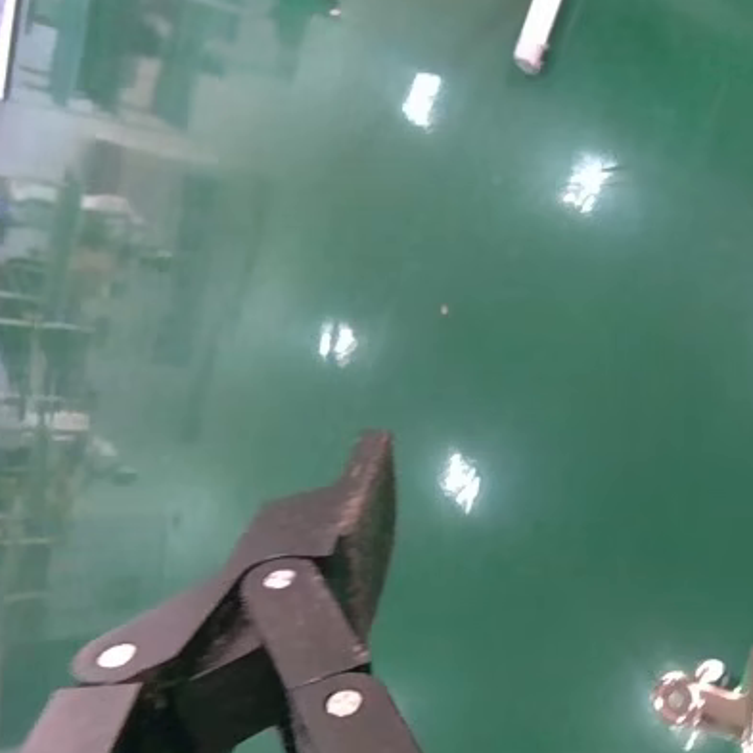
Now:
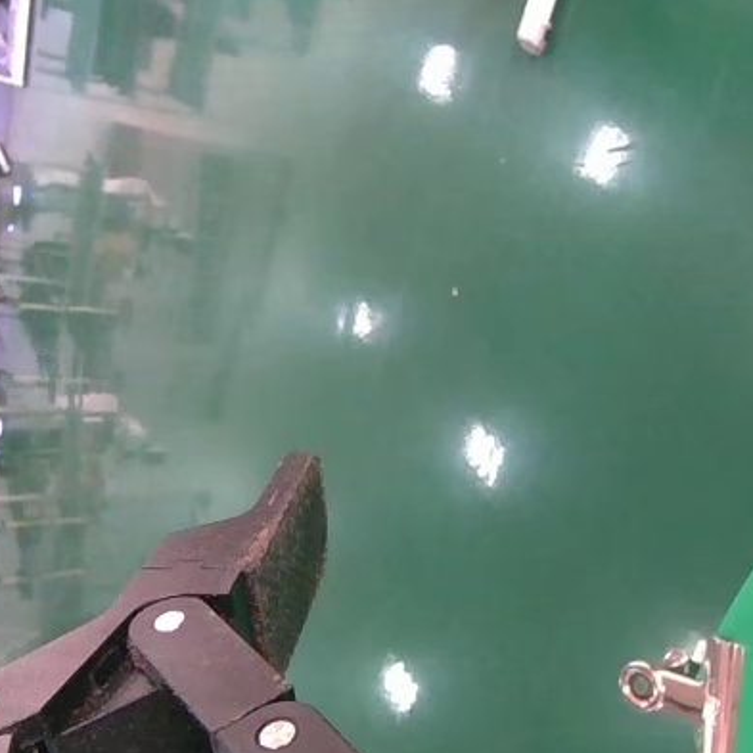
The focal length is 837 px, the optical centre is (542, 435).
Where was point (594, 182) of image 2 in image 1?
[587, 202]
